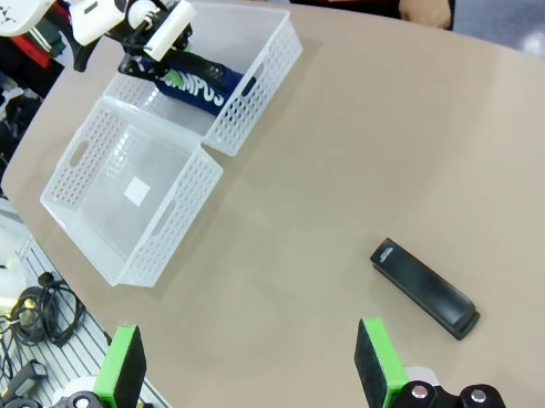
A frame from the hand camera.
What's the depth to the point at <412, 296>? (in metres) 0.350
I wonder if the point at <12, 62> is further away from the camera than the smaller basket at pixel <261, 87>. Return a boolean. true
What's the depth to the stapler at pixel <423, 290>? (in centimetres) 34.3
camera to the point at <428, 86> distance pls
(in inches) 17.7
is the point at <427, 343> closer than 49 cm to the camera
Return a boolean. true
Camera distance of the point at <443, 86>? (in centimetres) 44.1
